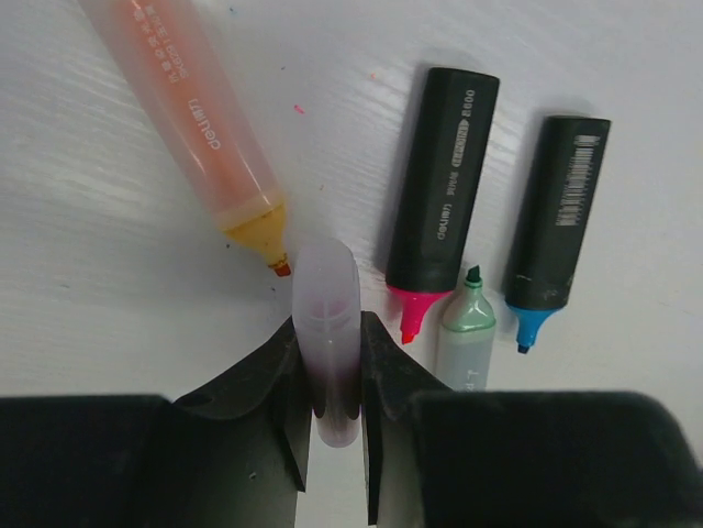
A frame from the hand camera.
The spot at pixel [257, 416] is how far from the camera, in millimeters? 62 mm
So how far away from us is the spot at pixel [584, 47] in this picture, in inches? 5.6 in
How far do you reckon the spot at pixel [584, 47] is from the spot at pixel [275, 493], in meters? 0.161 m
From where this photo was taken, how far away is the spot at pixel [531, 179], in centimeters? 16.1 cm
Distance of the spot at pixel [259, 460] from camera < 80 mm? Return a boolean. true
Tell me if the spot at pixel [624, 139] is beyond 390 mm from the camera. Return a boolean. false
